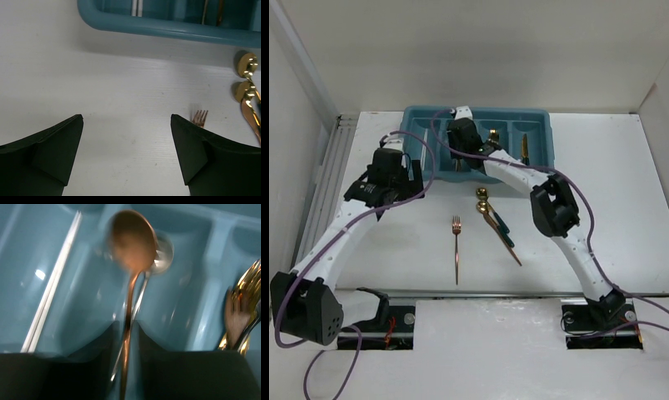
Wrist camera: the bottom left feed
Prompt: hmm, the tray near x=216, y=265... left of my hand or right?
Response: right

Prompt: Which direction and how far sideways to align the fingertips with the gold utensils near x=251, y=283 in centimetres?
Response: 14.4cm right

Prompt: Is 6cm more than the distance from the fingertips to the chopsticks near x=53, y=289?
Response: no

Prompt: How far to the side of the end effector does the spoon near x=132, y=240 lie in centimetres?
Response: 0.7cm right

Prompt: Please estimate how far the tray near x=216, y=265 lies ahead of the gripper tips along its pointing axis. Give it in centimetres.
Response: about 4.5cm

